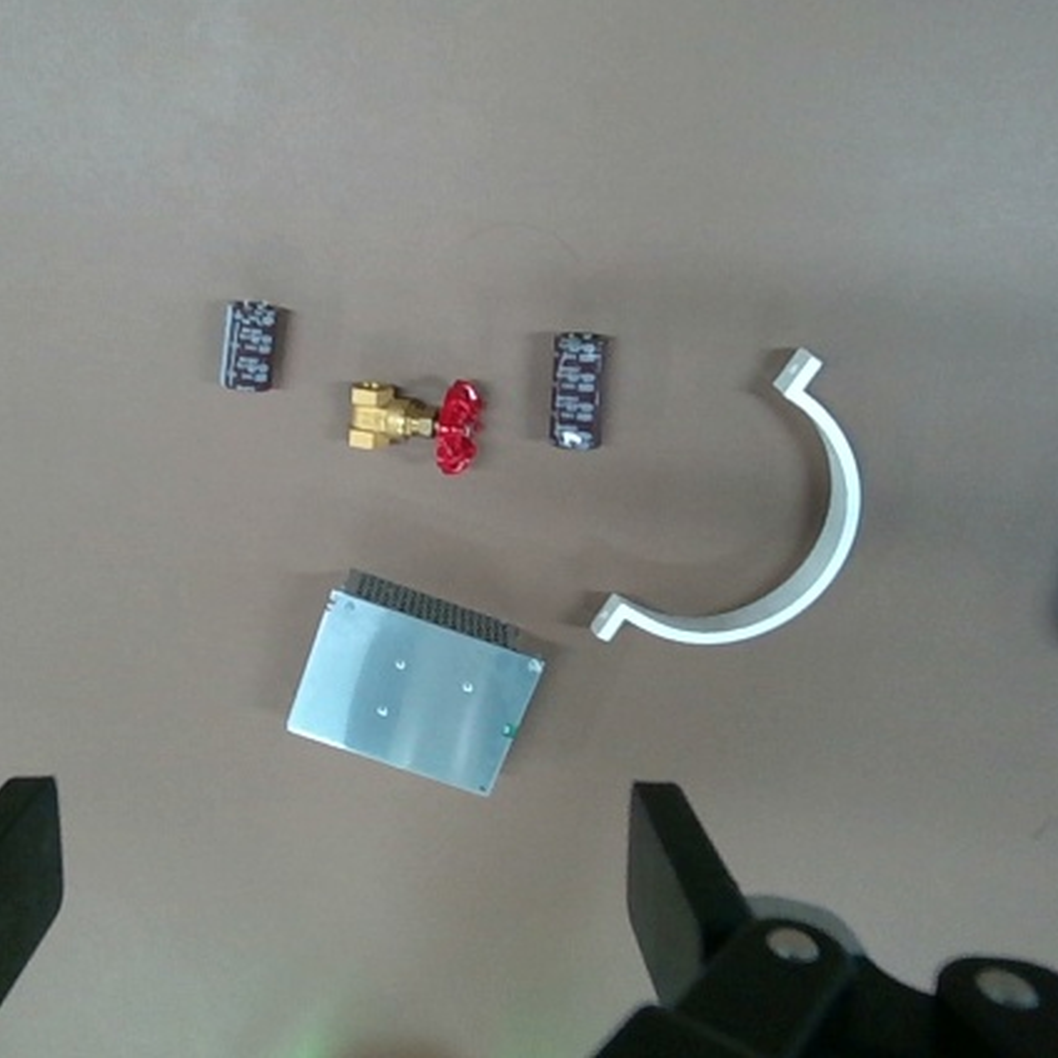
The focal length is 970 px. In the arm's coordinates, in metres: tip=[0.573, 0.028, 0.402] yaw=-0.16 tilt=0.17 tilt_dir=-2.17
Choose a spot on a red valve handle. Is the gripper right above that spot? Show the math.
Red valve handle: pixel (460, 410)
Going straight down, the gripper lands at: (434, 417)
Offset right in the image ≈ 0.014 m
Offset up in the image ≈ 0.006 m
Image right, in the arm's axes = (cos(yaw), sin(yaw)) = (cos(-0.16), sin(-0.16)) = (0.987, -0.159)
Image up, in the arm's axes = (-sin(yaw), cos(yaw)) = (0.159, 0.987)
Move = offset right × image right + offset up × image up = 0.014 × (0.987, -0.159) + 0.006 × (0.159, 0.987) = (0.015, 0.004) m
Goal = tip + move = (0.573, 0.028) + (0.015, 0.004) = (0.588, 0.032) m
Distance to move = √(0.015² + 0.004²) = 0.016 m
Lined up (within 0.02 m)? 0.016 < 0.02, so yes
